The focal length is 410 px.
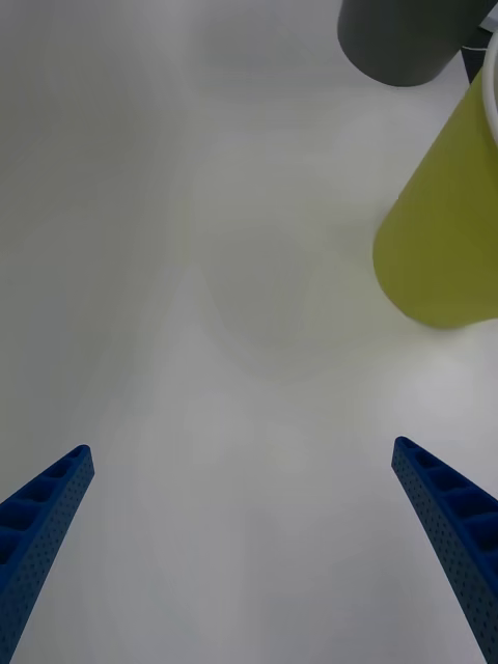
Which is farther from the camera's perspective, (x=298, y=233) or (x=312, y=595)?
(x=298, y=233)

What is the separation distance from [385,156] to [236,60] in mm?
225

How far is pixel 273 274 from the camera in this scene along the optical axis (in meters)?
0.449

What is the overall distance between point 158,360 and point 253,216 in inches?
7.67

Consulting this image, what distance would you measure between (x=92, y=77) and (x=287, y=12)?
27.6cm

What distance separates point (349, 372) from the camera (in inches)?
17.10

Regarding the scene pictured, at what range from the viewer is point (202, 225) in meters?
0.450

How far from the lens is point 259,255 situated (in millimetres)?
452

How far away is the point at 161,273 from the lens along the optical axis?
429 millimetres

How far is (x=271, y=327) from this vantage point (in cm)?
43.4

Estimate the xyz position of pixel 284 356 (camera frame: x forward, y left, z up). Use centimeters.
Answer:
(42.9, -4.2, -2.2)

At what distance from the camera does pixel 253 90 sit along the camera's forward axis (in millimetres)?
504

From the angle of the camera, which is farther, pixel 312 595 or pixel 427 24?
pixel 427 24

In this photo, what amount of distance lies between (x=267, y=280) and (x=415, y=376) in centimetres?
19.2

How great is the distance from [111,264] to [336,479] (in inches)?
12.56

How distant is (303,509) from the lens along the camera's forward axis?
39.6 centimetres

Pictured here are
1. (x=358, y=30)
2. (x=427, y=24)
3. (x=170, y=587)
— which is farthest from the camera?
(x=358, y=30)

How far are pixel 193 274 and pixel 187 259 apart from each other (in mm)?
18

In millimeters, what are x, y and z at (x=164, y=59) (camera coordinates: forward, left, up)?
(498, 99, 341)

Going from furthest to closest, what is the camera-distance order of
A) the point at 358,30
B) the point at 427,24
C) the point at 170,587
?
the point at 358,30 > the point at 427,24 > the point at 170,587

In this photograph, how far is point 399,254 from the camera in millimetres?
405

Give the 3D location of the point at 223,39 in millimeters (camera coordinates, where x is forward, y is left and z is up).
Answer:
(517, 27, 379)

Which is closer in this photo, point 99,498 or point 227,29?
point 99,498
